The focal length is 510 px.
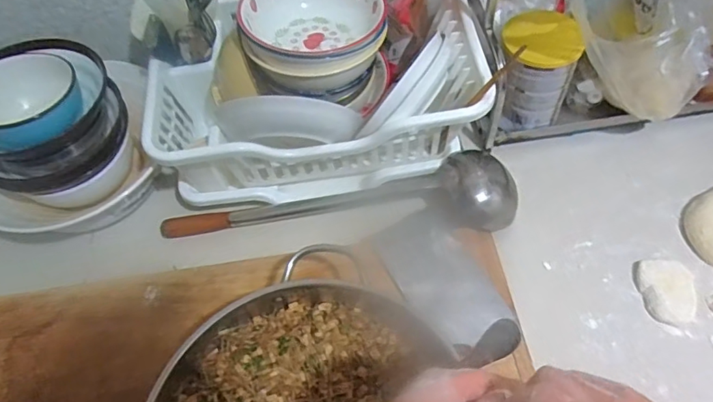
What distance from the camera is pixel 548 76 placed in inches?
25.90

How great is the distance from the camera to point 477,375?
1.165ft

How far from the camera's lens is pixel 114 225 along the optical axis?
0.741m

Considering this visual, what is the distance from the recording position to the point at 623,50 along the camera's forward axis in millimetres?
611

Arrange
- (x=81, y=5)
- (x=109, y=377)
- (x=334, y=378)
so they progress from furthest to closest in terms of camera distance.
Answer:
1. (x=81, y=5)
2. (x=109, y=377)
3. (x=334, y=378)

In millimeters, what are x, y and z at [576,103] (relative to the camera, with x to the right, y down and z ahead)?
(331, -147, 771)

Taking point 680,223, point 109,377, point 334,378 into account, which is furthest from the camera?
point 680,223

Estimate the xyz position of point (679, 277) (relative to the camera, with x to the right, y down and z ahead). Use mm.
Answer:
(391, 93, 619)

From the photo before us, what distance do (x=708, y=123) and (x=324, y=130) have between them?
0.605 metres

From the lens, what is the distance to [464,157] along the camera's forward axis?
2.309 feet

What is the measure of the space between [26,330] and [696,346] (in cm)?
80.6

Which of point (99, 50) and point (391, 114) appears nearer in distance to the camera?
point (391, 114)

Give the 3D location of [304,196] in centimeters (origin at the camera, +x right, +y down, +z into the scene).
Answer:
(-7.7, -0.7, 76.8)

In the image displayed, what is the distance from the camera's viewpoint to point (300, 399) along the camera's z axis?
19.87 inches

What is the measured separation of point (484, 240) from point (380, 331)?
181mm

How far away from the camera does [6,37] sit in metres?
0.776

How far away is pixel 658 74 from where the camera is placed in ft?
2.071

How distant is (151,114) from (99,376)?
12.86 inches

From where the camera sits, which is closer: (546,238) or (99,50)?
(546,238)

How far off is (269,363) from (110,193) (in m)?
0.395

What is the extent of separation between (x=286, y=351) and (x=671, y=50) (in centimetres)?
57.0

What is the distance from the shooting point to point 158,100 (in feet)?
2.219

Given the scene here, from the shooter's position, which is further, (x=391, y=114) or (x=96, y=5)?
(x=96, y=5)
